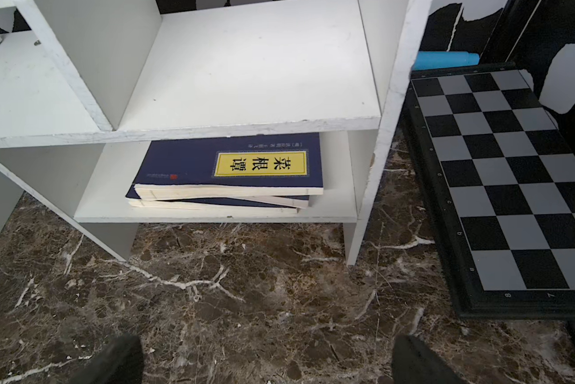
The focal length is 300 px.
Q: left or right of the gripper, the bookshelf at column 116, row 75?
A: Left.
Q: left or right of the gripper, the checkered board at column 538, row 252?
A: Right.
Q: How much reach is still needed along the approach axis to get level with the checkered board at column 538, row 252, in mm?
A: 197 mm.
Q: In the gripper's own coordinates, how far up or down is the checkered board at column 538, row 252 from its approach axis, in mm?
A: 126 mm down.
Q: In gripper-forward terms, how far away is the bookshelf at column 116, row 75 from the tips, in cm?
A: 16.2 cm.
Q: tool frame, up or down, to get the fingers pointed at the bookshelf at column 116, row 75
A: Up.
